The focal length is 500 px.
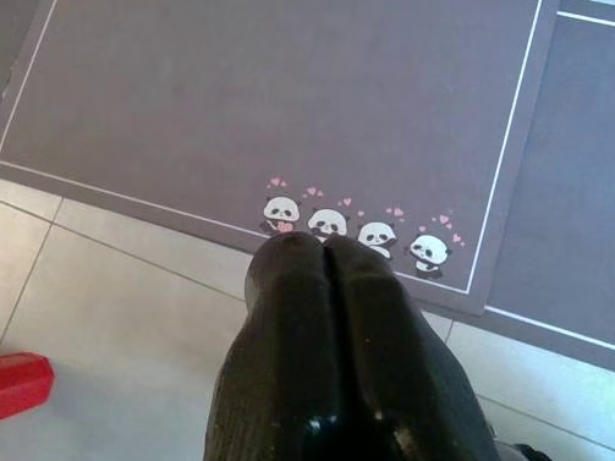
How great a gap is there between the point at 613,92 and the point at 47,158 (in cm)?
78.0

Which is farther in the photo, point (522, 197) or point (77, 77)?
point (77, 77)

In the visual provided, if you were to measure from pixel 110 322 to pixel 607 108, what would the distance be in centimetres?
70.9

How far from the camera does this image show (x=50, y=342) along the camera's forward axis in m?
0.682

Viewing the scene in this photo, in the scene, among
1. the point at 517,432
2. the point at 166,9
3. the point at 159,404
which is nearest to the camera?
the point at 517,432

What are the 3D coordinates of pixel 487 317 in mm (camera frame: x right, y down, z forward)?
(219, 106, 615)

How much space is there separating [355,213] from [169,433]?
1.225 feet

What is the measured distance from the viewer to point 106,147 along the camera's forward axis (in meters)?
0.706

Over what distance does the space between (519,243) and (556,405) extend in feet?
0.640

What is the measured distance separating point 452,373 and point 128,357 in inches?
26.27

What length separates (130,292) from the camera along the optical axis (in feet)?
2.212

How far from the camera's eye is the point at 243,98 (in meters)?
0.691

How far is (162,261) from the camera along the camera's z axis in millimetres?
673

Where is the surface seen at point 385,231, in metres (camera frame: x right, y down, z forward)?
(0.099, 0.002, 0.640)

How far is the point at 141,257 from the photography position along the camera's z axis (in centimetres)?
67.9

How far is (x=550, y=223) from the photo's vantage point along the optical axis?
626mm

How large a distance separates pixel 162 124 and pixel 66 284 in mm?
264

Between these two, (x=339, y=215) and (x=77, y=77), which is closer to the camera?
(x=339, y=215)

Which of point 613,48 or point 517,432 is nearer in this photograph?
point 517,432

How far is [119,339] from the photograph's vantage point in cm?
66.7

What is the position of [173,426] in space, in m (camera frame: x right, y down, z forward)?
(-0.175, 0.254, 0.639)

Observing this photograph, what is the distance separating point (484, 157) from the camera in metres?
0.643

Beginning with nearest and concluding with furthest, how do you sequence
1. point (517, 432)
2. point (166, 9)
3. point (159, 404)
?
point (517, 432) < point (159, 404) < point (166, 9)
